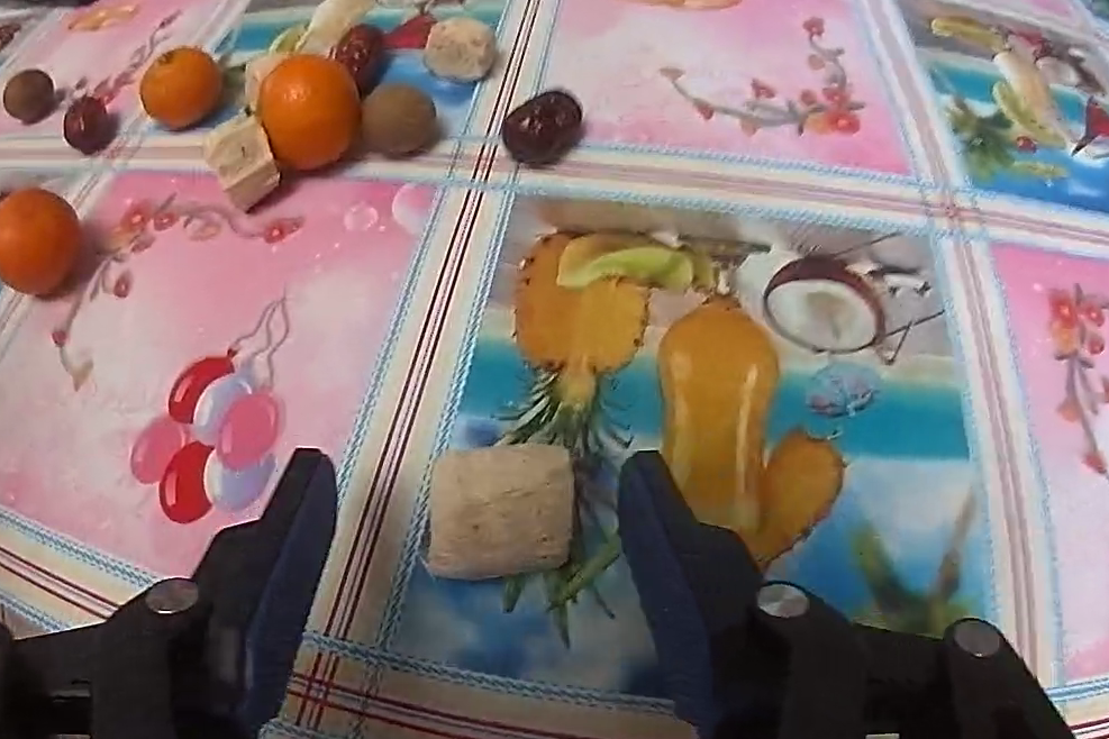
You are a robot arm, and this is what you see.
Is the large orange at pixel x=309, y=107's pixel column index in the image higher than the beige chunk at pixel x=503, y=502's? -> no
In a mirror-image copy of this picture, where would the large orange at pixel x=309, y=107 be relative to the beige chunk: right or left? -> right
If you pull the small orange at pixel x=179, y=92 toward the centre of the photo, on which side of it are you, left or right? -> right
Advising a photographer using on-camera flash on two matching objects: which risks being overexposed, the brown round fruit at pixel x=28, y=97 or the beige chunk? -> the beige chunk
